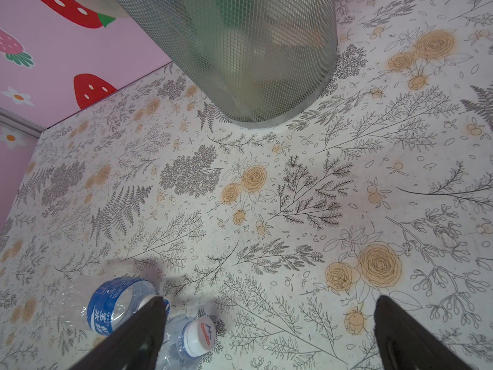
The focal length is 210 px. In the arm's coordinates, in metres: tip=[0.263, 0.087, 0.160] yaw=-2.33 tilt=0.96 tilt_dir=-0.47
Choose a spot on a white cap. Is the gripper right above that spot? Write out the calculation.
White cap: pixel (200, 332)
Where the gripper would land: (325, 303)
Error right in the image ≈ -0.125 m
Error up in the image ≈ -0.026 m
Image right, in the arm's axes = (cos(yaw), sin(yaw)) = (cos(-2.33), sin(-2.33)) = (-0.688, -0.725)
Image up, in the arm's axes = (-sin(yaw), cos(yaw)) = (0.725, -0.688)
Move = error right · image right + error up · image up = -0.125 · (-0.688, -0.725) + (-0.026) · (0.725, -0.688) = (0.067, 0.109) m
Goal = tip + move = (0.263, 0.087) + (0.067, 0.109) = (0.330, 0.196) m
Distance to move = √(0.067² + 0.109²) = 0.128 m
Lined up (within 0.02 m)? 0.128 ≥ 0.02, so no
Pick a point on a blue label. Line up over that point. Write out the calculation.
Blue label: pixel (102, 303)
Where the gripper would land: (325, 303)
Error right in the image ≈ -0.252 m
Error up in the image ≈ -0.002 m
Image right, in the arm's axes = (cos(yaw), sin(yaw)) = (cos(-2.33), sin(-2.33)) = (-0.688, -0.725)
Image up, in the arm's axes = (-sin(yaw), cos(yaw)) = (0.725, -0.688)
Move = error right · image right + error up · image up = -0.252 · (-0.688, -0.725) + (-0.002) · (0.725, -0.688) = (0.172, 0.184) m
Goal = tip + move = (0.263, 0.087) + (0.172, 0.184) = (0.435, 0.271) m
Distance to move = √(0.172² + 0.184²) = 0.252 m
Lined up already (within 0.02 m)? 0.252 ≥ 0.02, so no
